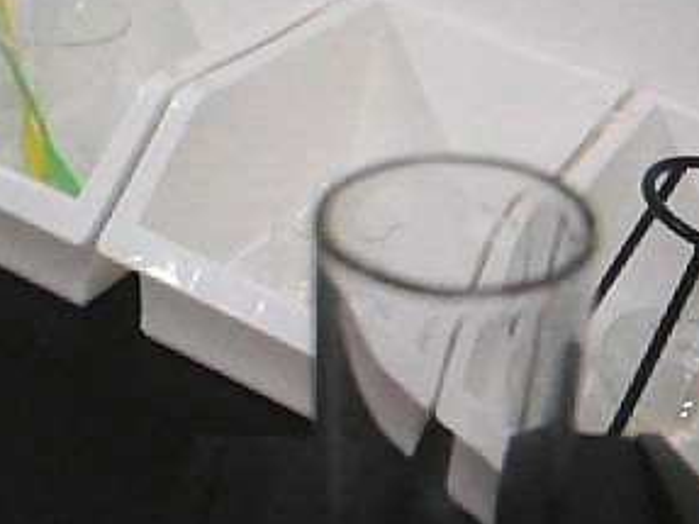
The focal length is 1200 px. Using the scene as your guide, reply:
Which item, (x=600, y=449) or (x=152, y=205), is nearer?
(x=600, y=449)

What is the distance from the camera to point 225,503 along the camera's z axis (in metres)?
0.105

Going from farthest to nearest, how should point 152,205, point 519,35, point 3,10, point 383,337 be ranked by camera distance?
1. point 519,35
2. point 3,10
3. point 152,205
4. point 383,337

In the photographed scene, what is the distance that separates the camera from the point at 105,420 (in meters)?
0.511

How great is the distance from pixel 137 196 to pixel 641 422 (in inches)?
9.14

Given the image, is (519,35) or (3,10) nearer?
(3,10)

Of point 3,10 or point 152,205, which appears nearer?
point 152,205

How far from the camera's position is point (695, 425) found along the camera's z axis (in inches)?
20.81

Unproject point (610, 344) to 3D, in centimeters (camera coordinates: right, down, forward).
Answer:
(11.7, 3.7, 53.6)

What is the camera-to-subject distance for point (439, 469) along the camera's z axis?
0.097 meters

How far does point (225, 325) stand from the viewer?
519 millimetres

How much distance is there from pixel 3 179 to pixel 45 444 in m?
0.116

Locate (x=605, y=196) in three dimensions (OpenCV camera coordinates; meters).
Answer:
(0.118, -0.030, 0.549)

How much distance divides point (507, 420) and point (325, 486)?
0.62 inches

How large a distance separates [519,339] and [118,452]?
0.418 metres

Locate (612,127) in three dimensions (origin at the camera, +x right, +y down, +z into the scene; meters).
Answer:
(0.127, -0.064, 0.573)

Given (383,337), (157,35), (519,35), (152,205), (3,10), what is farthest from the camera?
(157,35)

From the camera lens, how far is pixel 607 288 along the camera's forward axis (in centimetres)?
57.8

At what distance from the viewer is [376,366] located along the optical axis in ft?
0.312

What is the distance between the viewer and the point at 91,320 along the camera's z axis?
1.837ft

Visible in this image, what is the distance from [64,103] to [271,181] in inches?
4.27

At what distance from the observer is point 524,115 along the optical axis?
0.640 meters
